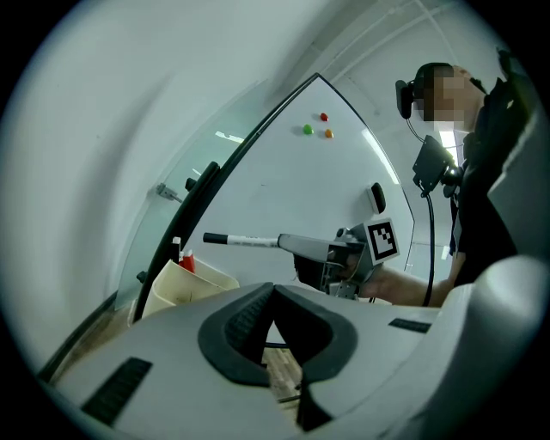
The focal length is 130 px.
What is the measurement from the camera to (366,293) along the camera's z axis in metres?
0.174

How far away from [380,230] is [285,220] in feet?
0.581

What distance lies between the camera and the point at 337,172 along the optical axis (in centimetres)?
34.1

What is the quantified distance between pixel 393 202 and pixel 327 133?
0.487 meters

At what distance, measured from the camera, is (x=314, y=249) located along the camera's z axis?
0.176 m

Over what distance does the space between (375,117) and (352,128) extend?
2246mm

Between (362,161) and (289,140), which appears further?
(362,161)

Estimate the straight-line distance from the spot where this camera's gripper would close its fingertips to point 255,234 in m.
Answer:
0.152

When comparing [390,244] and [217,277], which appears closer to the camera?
[390,244]

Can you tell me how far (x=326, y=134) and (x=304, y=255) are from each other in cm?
35.0

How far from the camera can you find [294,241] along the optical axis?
18.5 centimetres

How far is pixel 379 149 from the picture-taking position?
46.3cm

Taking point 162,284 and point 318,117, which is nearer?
point 162,284

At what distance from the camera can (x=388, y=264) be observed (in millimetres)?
488

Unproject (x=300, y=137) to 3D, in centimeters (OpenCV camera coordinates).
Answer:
(6.5, -20.5, 29.4)

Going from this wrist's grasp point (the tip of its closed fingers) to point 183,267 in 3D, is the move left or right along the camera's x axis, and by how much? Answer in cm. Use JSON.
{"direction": "left", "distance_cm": 14.1}

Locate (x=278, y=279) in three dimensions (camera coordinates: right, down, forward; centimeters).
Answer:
(0.9, 13.4, 27.0)

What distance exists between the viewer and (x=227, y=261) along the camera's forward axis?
0.232 meters

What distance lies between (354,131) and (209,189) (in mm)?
529

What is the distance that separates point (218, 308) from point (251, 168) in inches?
9.56

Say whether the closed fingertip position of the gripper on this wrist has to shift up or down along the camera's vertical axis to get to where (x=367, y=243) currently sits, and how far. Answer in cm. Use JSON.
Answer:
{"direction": "up", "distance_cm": 1.9}

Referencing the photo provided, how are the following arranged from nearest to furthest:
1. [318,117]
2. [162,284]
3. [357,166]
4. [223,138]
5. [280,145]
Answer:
[162,284], [280,145], [318,117], [357,166], [223,138]

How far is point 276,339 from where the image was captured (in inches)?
10.45

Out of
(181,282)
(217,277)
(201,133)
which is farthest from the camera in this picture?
(201,133)

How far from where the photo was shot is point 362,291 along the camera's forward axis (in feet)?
0.578

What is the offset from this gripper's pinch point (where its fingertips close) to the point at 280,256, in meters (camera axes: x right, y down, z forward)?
(0.005, 0.028, 0.162)

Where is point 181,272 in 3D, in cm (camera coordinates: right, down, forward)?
(-13.4, 7.8, 15.6)
